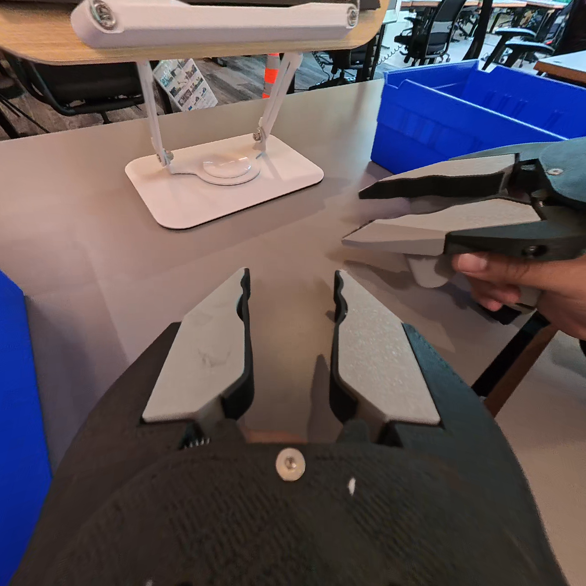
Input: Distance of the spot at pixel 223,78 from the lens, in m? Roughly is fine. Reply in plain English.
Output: I'd estimate 3.04 m.
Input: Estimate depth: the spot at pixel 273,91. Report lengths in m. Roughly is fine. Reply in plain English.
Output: About 0.30 m from the camera.
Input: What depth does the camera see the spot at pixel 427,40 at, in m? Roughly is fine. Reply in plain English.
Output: Approximately 2.68 m.
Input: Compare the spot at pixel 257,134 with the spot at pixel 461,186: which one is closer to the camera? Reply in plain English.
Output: The closer one is the spot at pixel 461,186.
